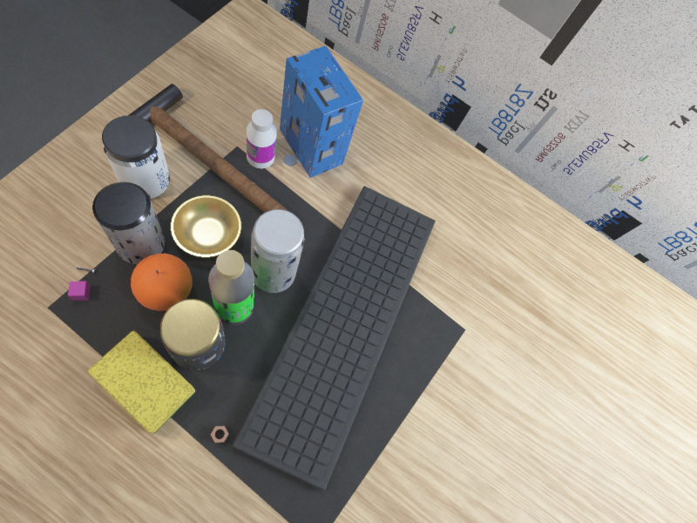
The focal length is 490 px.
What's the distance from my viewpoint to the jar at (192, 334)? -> ~57.3 centimetres
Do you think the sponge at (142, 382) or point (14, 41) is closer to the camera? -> The sponge at (142, 382)
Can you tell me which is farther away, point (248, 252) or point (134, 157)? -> Point (248, 252)
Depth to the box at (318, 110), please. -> ~65.9 centimetres
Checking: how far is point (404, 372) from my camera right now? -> ~70.8 centimetres
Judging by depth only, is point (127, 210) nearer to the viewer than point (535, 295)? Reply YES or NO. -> YES
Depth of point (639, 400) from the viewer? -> ~76.2 centimetres
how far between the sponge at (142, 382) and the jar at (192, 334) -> ~10.3 centimetres
